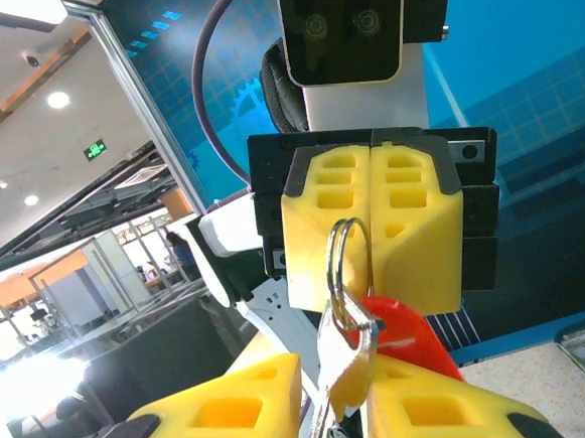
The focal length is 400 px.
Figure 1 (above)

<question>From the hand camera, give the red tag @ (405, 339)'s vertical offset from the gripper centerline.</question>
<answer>up: 1.0 centimetres</answer>
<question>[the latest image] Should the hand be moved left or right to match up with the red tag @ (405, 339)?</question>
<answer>right</answer>
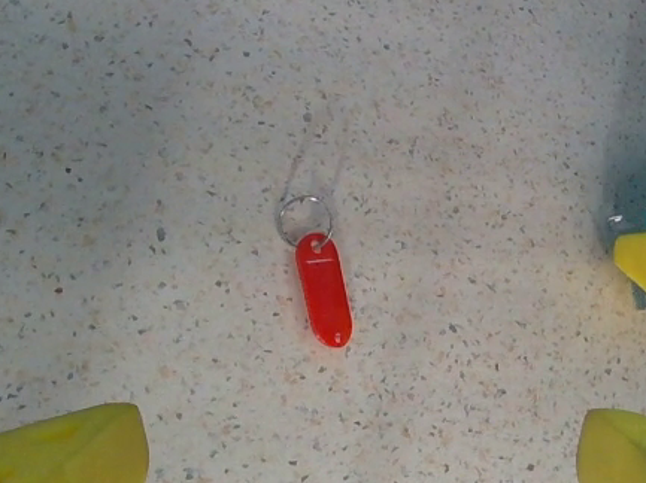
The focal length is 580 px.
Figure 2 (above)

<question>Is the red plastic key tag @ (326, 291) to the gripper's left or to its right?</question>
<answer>left</answer>
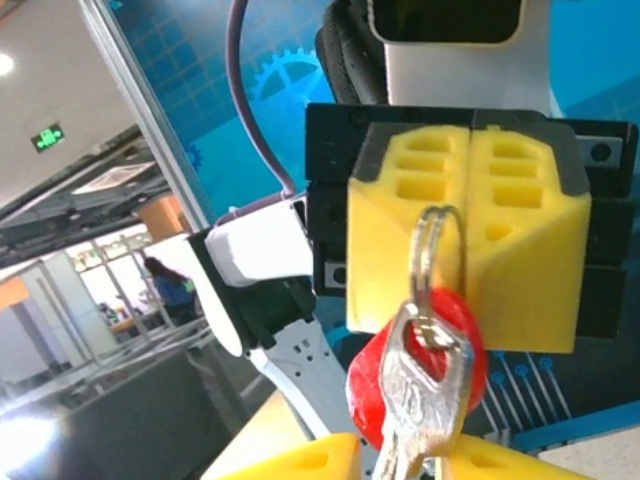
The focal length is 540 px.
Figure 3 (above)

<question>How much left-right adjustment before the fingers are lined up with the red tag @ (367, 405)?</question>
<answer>left: 0.5 centimetres</answer>
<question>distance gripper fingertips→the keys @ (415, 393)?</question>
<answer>approximately 1.9 centimetres</answer>
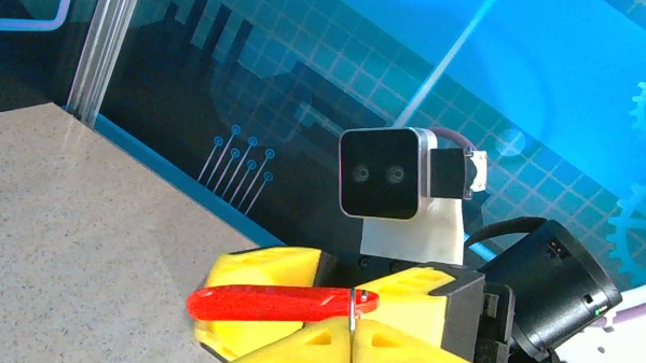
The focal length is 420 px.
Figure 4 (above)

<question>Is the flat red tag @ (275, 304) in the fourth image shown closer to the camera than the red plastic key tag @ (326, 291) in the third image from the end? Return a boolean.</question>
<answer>true</answer>
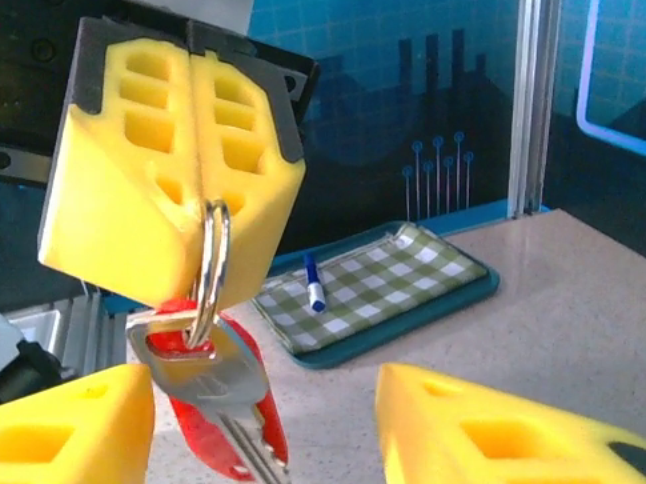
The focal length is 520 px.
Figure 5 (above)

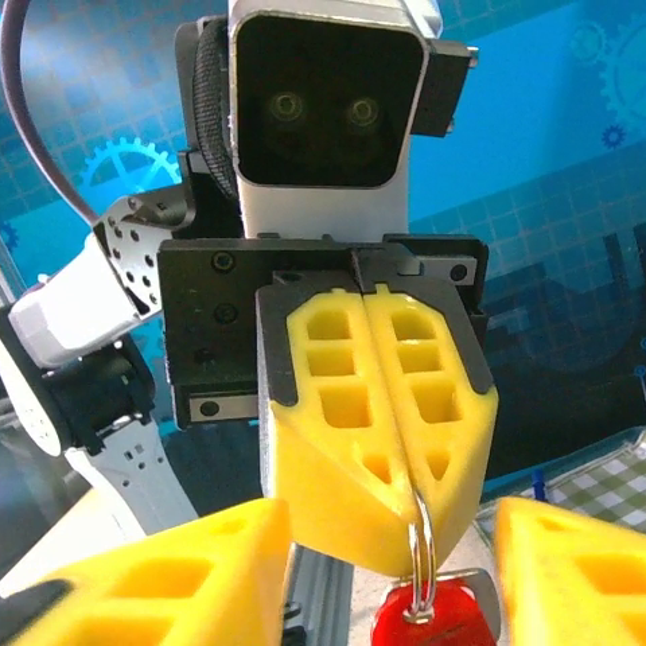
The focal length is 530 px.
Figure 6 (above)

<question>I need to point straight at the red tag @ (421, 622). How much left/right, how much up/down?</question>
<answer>right: 0.5 centimetres; down: 1.4 centimetres</answer>
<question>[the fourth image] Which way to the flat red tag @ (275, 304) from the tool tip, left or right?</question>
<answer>left</answer>
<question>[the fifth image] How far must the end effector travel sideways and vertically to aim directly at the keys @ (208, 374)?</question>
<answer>left: 1.0 centimetres; up: 0.5 centimetres</answer>
